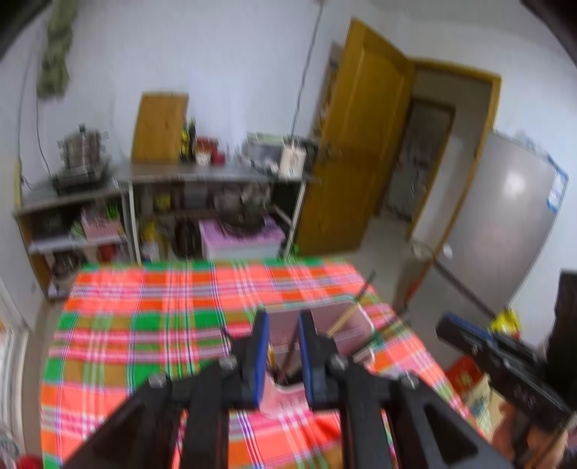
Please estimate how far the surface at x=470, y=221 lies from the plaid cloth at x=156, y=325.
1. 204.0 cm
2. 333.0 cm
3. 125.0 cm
3

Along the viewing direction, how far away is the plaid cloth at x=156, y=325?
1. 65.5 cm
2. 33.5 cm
2

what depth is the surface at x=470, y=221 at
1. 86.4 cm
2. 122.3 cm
1

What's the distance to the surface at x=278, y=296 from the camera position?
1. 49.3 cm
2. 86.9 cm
1

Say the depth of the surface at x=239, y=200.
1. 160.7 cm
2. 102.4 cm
1

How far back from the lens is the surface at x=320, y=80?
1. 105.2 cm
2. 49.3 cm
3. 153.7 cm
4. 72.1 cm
3

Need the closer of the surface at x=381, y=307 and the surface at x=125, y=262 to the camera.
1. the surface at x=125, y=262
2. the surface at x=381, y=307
2

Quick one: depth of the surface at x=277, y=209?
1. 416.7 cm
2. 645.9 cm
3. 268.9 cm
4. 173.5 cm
4

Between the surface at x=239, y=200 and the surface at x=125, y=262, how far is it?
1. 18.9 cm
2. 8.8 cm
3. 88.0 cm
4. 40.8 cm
3

